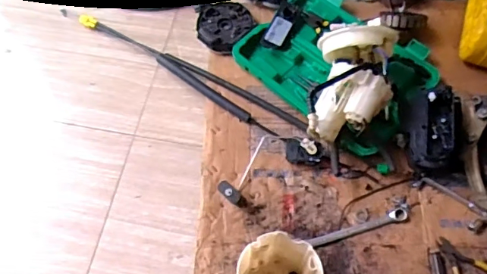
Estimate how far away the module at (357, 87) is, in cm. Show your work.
Endpoints: (346, 23), (330, 143)
Physical size: about 17.8 cm
Size in the image = sqrt((346 - 330)^2 + (143 - 23)^2) = 121 px
Focal length: about 480 px
Distance = focal length * physical size / size in the image = 480 * 17.8 / 121 = 70.6 cm
